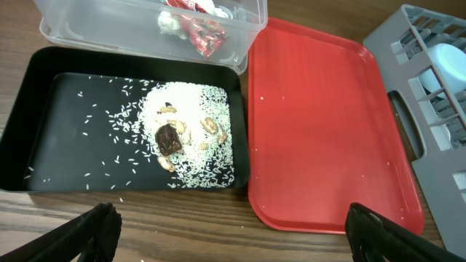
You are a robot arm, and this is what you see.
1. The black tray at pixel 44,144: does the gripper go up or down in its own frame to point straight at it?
To aim directly at the black tray at pixel 44,144, the end effector must shift, in its own frame, down.
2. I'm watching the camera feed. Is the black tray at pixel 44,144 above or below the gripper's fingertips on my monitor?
In the photo, the black tray at pixel 44,144 is above the gripper's fingertips.
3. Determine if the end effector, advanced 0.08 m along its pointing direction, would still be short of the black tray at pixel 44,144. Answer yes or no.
Yes.
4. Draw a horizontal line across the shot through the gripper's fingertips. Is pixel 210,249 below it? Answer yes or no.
Yes.
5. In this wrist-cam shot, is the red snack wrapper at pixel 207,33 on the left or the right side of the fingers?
left
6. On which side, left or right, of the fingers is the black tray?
Left, as far as I can tell.
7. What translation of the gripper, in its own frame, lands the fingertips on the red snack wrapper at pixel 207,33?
The gripper should go 0.037 m left, 0.049 m up and 0.299 m forward.
